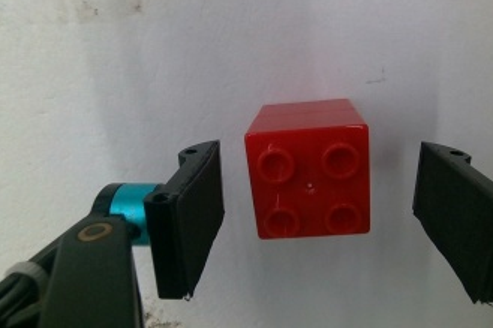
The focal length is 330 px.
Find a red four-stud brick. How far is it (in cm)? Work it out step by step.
Position in the image: (310, 171)
Edge pixels: (248, 174), (369, 164)
Size in pixels = √((369 - 248)² + (174 - 164)²) = 121 px
True size ≈ 3.1 cm
Distance = focal length · true size / size in pixels = 330 · 3.1 / 121 = 8.5 cm
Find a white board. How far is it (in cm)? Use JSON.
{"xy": [122, 66], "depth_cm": 12.0}
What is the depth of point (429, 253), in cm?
13.6
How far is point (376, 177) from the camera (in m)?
0.128
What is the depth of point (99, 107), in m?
0.124
